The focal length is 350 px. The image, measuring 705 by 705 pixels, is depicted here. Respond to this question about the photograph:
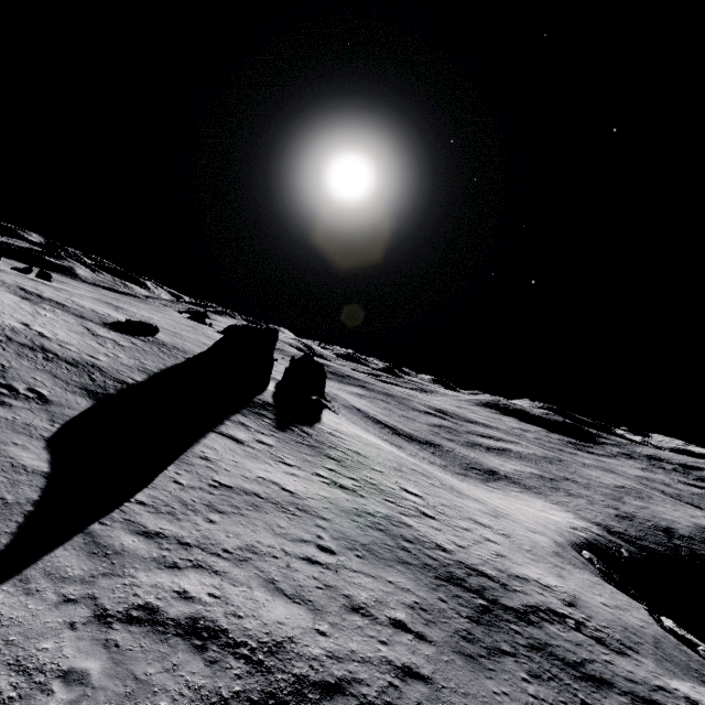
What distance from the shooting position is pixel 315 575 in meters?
10.9

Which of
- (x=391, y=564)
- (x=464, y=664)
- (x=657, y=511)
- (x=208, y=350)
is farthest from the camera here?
(x=657, y=511)

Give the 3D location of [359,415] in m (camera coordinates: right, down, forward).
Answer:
(1.44, 12.75, 70.94)

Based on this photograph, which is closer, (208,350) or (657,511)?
(208,350)

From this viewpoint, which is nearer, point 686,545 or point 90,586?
point 90,586

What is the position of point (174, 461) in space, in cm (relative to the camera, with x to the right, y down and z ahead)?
(-744, 454, 1473)

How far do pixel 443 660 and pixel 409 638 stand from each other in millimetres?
989

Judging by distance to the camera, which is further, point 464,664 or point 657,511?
point 657,511

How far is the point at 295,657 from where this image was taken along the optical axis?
26.0 ft

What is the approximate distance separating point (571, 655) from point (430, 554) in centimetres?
538

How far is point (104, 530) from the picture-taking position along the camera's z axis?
31.1 feet

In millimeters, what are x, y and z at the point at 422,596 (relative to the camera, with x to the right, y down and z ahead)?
(2372, 8274, 11953)

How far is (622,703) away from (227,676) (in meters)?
12.0

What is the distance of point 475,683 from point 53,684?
9.34 metres

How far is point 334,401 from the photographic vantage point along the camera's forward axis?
6819cm

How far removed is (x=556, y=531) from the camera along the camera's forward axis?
3809 centimetres

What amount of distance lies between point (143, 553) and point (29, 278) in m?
57.4

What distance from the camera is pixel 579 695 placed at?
10.2m

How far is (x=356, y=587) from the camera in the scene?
36.4 feet

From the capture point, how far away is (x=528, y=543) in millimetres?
21953

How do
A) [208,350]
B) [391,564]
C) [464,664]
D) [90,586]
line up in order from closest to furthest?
[90,586] < [464,664] < [391,564] < [208,350]

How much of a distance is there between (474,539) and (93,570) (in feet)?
55.8

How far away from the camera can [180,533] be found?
1059cm
